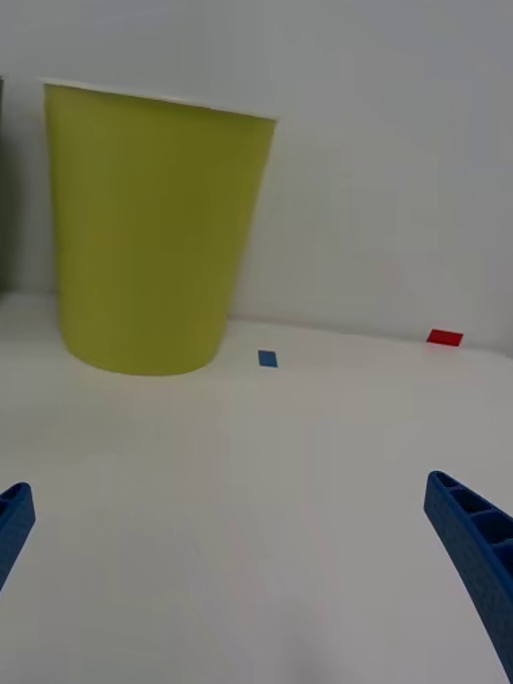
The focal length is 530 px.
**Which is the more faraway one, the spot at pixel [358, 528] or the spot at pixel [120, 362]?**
The spot at pixel [120, 362]

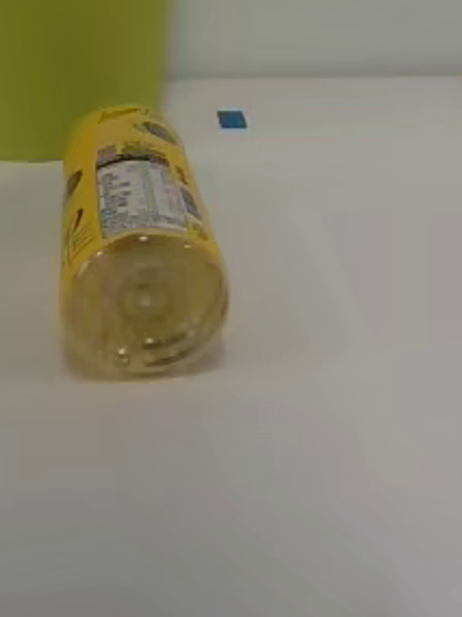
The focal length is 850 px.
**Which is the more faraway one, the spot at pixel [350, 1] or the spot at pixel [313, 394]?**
The spot at pixel [350, 1]

